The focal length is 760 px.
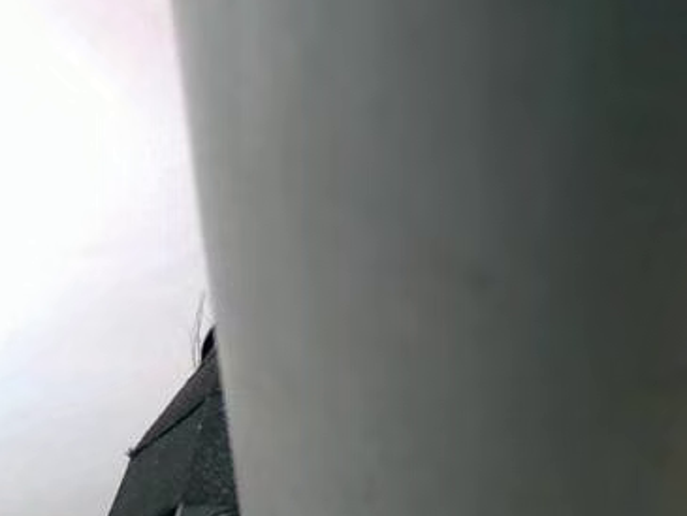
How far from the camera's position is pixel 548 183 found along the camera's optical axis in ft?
0.150

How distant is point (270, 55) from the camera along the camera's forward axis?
4.9 centimetres

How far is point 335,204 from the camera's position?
5.0 centimetres

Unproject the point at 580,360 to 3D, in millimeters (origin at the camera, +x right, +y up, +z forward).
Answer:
(15, -7, 49)

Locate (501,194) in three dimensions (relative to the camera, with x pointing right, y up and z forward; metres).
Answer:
(0.010, 0.004, 0.047)

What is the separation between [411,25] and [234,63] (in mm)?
13

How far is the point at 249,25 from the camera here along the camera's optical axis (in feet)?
0.163

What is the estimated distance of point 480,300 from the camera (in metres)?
0.049

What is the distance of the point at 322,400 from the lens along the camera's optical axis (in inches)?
2.23

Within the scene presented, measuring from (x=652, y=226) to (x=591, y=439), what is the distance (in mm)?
16

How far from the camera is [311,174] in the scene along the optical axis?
0.051m

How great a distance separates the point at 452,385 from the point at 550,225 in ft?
0.042

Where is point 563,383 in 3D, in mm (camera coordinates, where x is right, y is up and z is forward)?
(14, -8, 50)

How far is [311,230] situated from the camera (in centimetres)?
5.2

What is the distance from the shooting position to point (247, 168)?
54mm

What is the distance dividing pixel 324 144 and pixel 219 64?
10mm

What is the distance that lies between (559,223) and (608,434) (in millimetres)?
16
